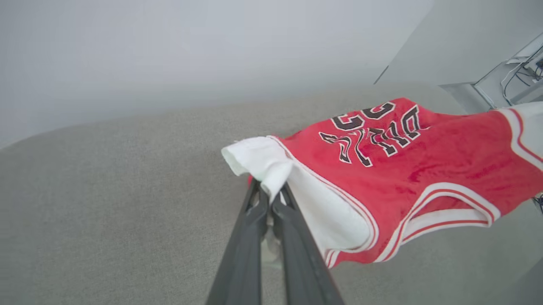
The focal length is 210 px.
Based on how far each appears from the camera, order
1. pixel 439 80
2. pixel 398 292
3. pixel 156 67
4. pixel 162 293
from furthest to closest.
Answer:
pixel 439 80 > pixel 156 67 > pixel 398 292 > pixel 162 293

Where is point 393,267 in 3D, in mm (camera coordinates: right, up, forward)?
(202, -198, 333)

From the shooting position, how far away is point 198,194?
0.327 m

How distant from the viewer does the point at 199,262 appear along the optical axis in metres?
0.281

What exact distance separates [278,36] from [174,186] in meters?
0.383

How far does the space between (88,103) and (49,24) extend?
0.554 feet

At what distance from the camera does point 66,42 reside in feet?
1.051

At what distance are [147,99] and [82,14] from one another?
7.72 inches

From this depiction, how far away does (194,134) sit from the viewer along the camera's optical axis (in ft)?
1.265

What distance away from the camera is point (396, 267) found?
334 millimetres

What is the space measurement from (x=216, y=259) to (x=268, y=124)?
0.254m

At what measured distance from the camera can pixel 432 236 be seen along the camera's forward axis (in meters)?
0.374

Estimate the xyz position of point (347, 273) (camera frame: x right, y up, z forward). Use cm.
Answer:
(11.7, -19.4, 31.3)

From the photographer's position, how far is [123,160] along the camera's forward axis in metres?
0.337

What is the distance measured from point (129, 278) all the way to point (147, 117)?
267mm

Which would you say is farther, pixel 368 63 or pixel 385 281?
pixel 368 63

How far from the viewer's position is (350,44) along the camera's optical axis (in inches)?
22.58

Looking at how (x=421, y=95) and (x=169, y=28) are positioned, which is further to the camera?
(x=421, y=95)

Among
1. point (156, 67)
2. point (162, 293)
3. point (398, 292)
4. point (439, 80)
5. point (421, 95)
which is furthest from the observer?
point (439, 80)

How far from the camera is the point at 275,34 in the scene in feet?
1.515

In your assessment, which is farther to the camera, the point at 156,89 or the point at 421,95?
the point at 421,95

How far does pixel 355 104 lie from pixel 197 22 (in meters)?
0.392

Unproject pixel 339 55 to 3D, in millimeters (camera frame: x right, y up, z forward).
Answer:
(198, 263, 595)
